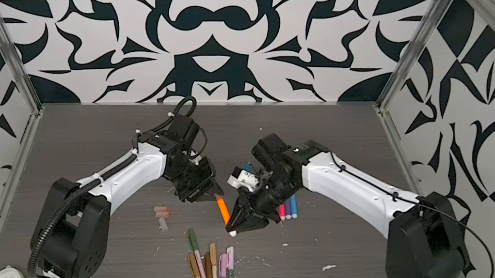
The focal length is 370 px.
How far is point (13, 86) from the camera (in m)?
1.167
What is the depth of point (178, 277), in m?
0.866
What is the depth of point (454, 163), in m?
0.947
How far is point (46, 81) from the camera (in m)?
1.188
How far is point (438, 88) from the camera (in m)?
1.004
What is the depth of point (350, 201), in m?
0.568
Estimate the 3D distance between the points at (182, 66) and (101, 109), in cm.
32.1
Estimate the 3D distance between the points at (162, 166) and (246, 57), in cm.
60.9
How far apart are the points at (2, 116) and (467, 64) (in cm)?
126.2
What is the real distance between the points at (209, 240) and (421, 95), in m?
0.758
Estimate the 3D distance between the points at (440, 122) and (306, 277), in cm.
56.4
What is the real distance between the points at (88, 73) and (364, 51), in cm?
86.6
